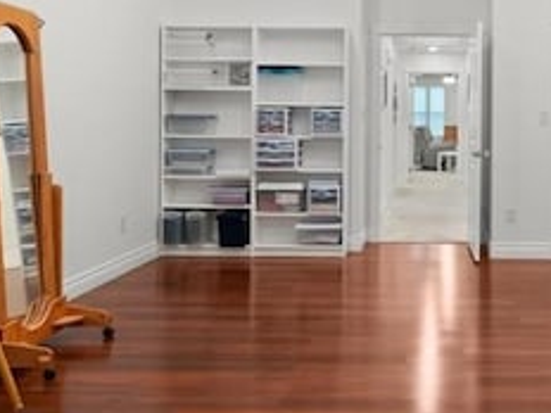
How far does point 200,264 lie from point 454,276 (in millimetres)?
2172

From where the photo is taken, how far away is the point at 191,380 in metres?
3.70

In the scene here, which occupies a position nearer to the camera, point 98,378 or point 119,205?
point 98,378

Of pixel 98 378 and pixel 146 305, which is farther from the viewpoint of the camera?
pixel 146 305

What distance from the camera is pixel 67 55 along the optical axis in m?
5.24

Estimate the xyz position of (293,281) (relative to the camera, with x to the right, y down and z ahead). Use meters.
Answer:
(0.17, 0.56, 5.75)

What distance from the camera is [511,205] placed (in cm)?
622

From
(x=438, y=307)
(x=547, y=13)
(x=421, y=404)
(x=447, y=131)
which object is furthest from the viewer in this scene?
(x=447, y=131)

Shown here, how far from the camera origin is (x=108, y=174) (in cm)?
593

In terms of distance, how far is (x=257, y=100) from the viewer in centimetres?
666

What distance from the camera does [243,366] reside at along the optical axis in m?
3.84

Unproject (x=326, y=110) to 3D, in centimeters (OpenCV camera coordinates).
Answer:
(48, -87, 660)

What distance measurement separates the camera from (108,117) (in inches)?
230

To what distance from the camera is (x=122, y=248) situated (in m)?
6.25

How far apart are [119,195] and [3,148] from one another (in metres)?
2.10

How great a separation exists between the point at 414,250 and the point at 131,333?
9.95ft

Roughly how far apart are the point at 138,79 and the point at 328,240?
2.13m

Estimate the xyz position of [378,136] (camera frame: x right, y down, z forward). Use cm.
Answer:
(102, -68, 705)

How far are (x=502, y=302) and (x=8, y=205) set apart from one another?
300 cm

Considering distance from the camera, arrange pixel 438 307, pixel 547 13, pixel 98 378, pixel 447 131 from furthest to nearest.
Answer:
pixel 447 131, pixel 547 13, pixel 438 307, pixel 98 378

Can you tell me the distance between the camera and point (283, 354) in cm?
399

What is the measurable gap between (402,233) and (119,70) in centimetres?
332

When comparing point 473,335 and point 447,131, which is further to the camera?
point 447,131
